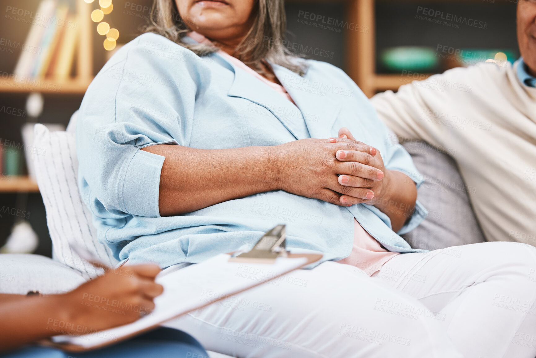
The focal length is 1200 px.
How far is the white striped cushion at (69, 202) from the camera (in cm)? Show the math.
Edges: (38, 123), (91, 277)
Real span ~ 23.4 cm
Apparent span = sqrt((91 - 38)**2 + (277 - 123)**2) = 163 px
Depth = focal length * real span / apparent span = 1200 * 23.4 / 163 = 172.3 cm
